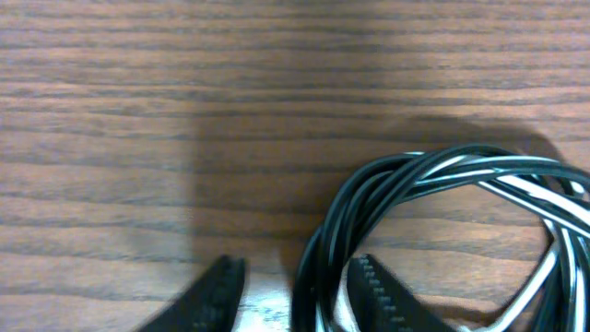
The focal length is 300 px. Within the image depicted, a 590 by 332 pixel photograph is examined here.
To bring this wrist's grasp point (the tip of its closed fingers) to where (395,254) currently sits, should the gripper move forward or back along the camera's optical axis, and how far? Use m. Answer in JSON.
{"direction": "forward", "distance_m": 0.019}

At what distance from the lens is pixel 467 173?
0.338 ft

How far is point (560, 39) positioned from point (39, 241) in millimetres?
212

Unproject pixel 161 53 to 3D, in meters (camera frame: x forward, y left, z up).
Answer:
(0.108, 0.049, 0.041)

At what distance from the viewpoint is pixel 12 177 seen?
0.349 feet

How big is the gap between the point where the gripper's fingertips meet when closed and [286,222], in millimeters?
21

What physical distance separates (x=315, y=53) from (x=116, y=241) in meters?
0.101

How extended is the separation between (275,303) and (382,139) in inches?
2.90

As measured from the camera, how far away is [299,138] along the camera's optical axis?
0.366 feet

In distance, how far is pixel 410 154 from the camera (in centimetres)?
10.9

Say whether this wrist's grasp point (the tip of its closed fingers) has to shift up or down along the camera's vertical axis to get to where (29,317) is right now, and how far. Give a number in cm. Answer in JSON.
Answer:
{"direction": "down", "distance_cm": 2.1}

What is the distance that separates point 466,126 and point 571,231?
0.175 ft

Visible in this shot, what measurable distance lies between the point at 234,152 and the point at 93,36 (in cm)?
6.6

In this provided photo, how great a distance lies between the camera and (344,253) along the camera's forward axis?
0.330ft

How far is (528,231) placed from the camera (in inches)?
4.59

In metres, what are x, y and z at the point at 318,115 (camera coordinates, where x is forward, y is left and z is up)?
(0.112, -0.008, 0.019)

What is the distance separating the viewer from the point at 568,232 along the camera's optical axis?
11.0cm

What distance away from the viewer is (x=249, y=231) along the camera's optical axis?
0.111m

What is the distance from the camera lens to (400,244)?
4.49 inches

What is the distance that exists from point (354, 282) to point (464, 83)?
0.085 m

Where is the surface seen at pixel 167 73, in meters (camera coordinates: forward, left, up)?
(0.109, 0.047, 0.034)

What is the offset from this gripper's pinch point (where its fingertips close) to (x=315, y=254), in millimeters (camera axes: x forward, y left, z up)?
(9, -7, 3)
